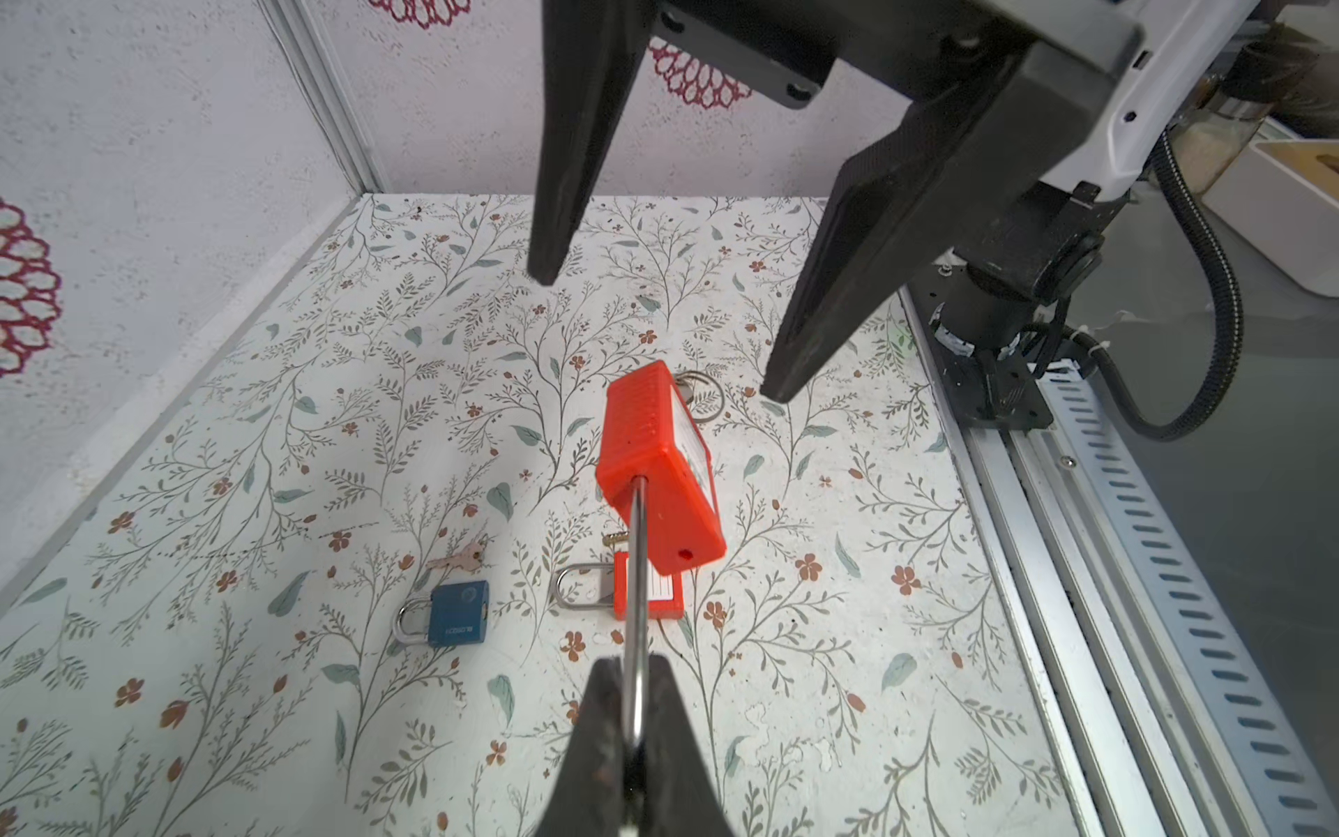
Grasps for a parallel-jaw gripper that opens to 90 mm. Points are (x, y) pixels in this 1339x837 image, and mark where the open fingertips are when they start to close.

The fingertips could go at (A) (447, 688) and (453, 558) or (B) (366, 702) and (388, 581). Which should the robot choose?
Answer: A

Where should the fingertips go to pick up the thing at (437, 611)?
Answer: [[434, 670], [445, 575]]

